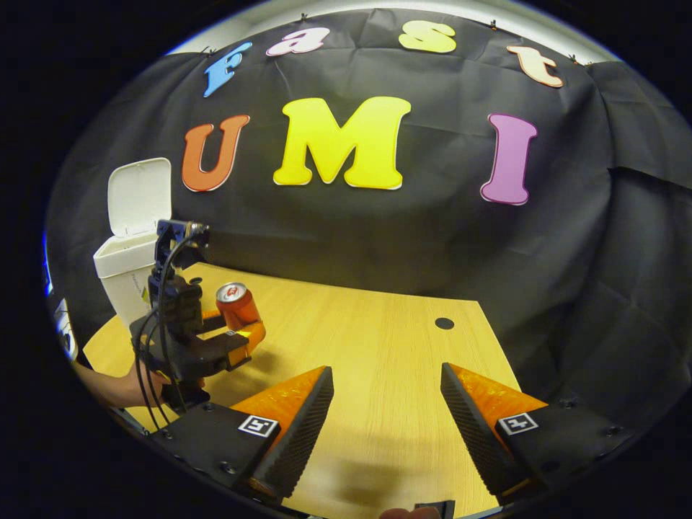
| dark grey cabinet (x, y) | Not found |
| wooden table pixel | <373, 346> |
| the spot at <429, 405> camera depth (mm) | 326 |
